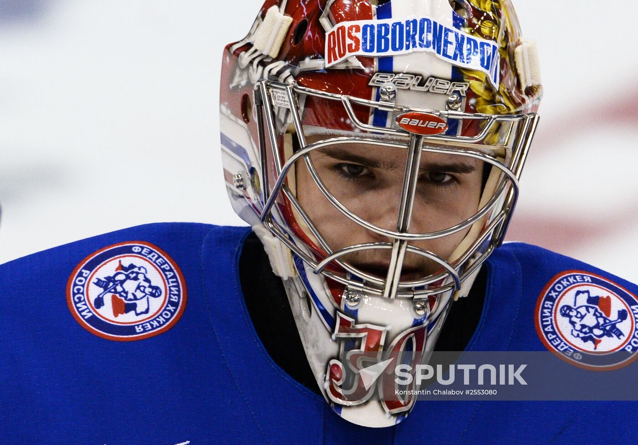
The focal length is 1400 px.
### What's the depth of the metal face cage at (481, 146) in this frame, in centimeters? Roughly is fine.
98 cm

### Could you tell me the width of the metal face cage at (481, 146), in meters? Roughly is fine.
0.18 m

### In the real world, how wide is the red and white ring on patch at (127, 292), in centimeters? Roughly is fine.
9 cm

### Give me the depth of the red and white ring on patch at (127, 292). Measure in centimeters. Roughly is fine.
108 cm

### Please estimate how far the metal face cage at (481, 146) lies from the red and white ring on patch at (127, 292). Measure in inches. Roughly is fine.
12 in

